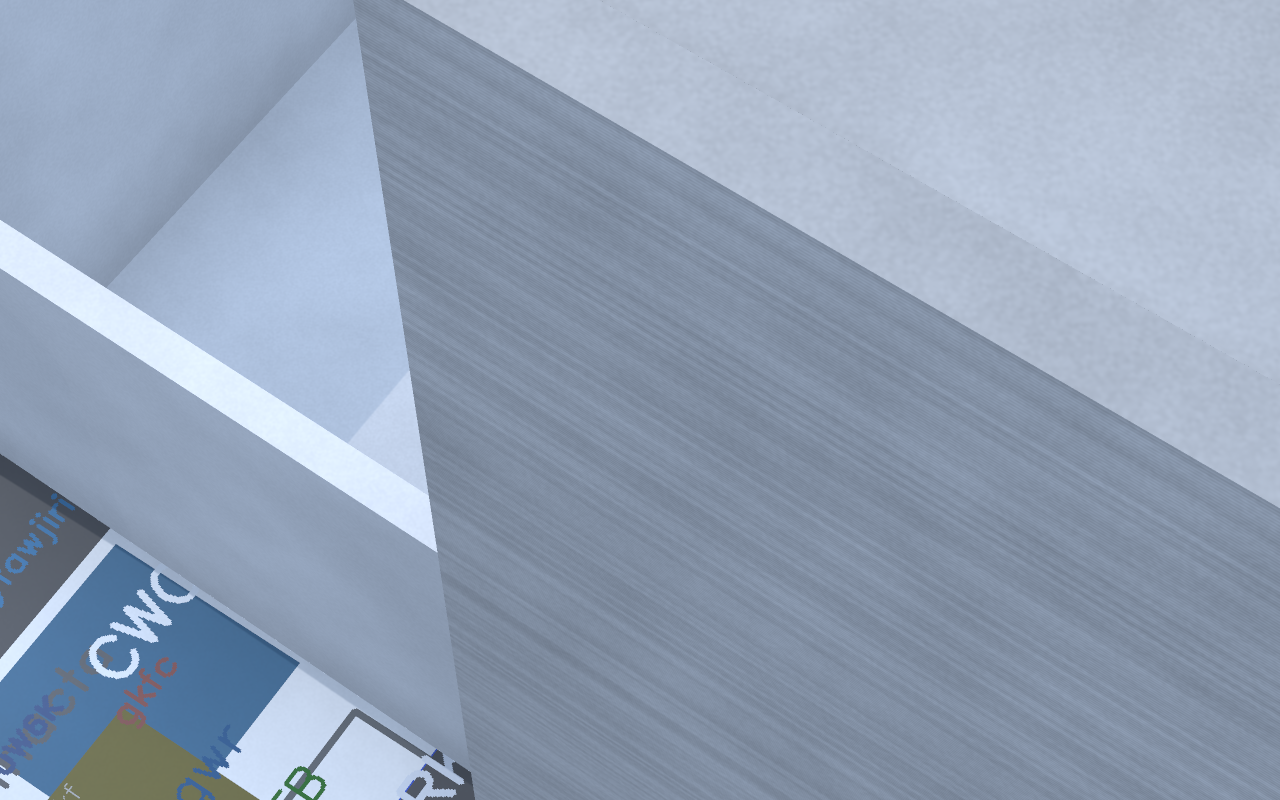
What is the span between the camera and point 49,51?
19.79 inches

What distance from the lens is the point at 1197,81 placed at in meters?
0.233

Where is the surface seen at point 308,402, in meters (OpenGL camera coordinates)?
(-0.078, -0.001, -0.564)

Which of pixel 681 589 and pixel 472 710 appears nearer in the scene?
pixel 681 589

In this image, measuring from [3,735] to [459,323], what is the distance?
291mm

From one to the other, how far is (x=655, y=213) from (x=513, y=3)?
25 millimetres

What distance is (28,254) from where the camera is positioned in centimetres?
45.0

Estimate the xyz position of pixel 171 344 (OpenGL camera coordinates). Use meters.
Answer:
(-0.086, 0.010, -0.441)

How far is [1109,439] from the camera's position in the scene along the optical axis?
0.219 metres

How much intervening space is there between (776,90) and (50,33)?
0.304 meters

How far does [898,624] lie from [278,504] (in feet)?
0.670

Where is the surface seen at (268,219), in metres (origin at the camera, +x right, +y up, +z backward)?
(-0.091, 0.044, -0.587)

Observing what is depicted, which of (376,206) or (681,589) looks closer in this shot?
(681,589)

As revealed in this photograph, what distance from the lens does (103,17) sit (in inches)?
20.22

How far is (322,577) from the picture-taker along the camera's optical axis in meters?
0.478

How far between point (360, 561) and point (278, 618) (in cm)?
7.5

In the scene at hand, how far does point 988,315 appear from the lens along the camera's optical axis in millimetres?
219

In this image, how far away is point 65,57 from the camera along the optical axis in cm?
50.9

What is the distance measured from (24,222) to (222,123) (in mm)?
70

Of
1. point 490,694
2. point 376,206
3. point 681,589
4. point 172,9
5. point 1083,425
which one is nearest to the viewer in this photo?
point 1083,425

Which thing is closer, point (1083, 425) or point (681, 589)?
point (1083, 425)

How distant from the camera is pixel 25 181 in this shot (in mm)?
521

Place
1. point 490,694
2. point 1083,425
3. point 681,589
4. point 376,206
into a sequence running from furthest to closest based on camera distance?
point 376,206
point 490,694
point 681,589
point 1083,425
